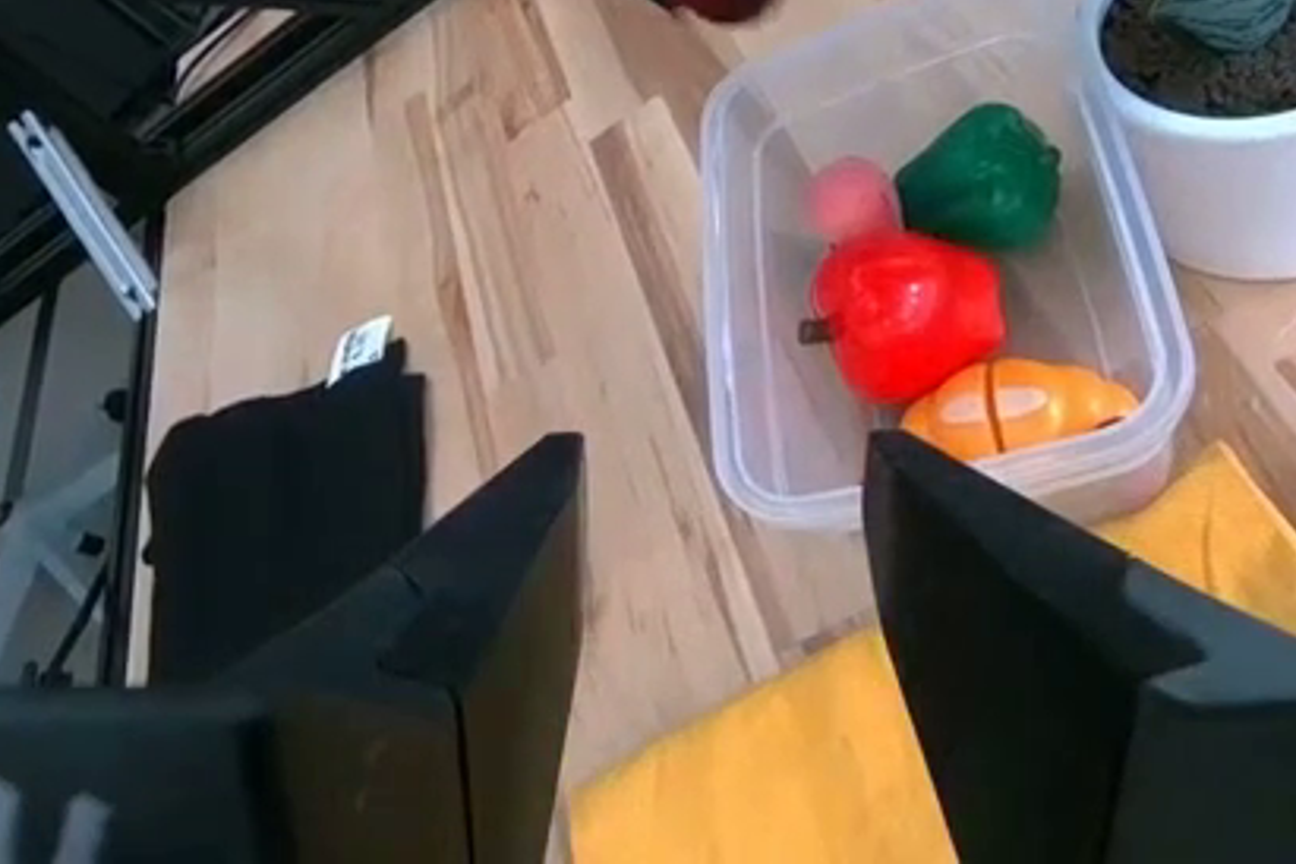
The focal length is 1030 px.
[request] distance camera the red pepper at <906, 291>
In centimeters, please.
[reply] Somewhere near 31.8 cm.
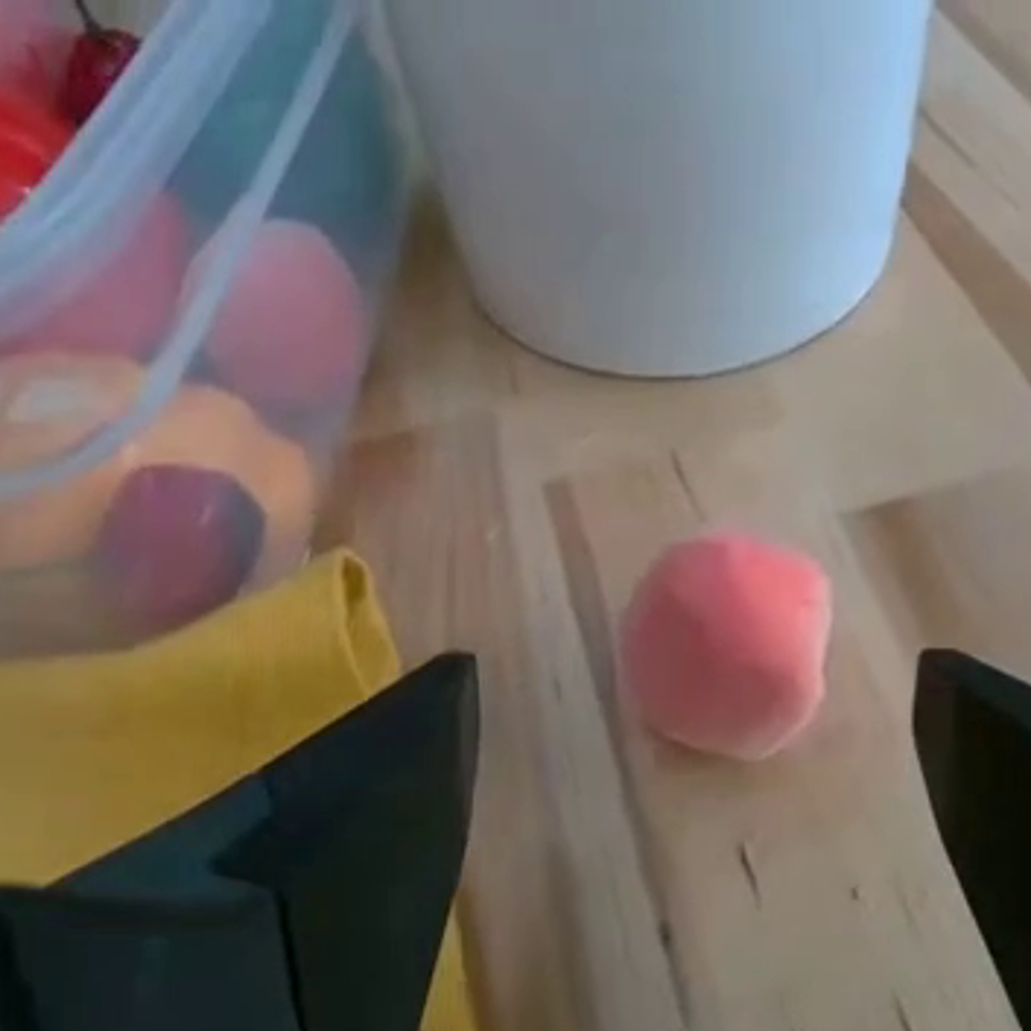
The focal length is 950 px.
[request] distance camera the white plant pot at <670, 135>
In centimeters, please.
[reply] Somewhere near 14.2 cm.
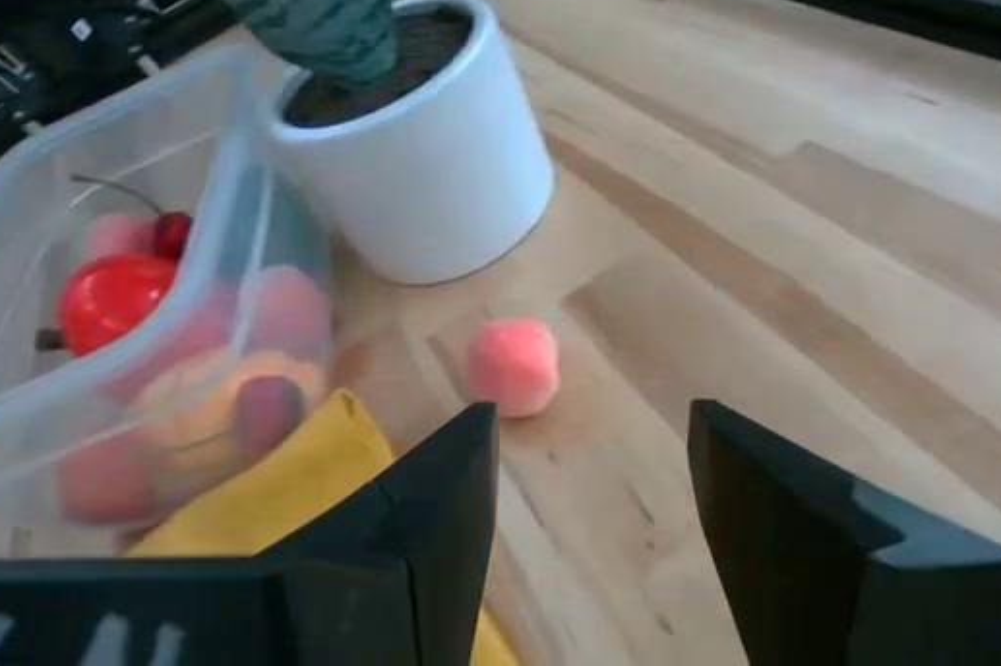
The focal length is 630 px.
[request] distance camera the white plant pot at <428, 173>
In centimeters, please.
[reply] Somewhere near 21.6 cm.
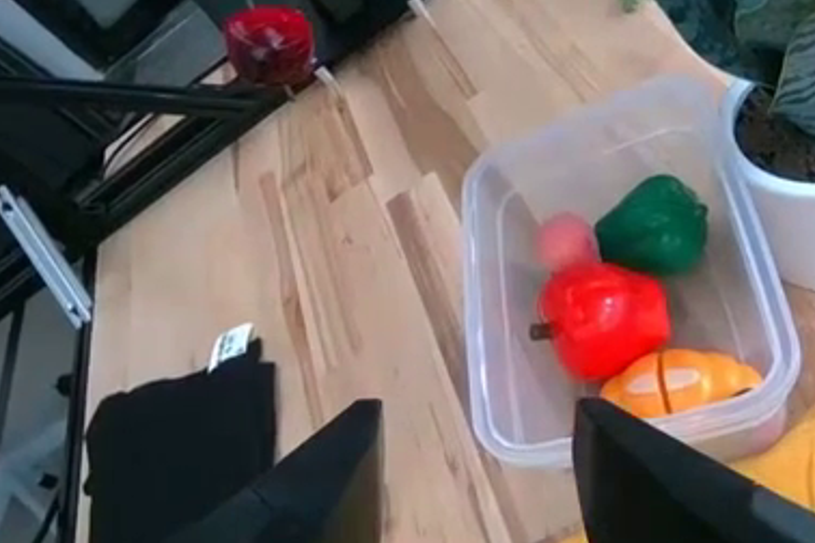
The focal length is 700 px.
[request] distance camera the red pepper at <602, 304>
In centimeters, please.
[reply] Somewhere near 31.8 cm.
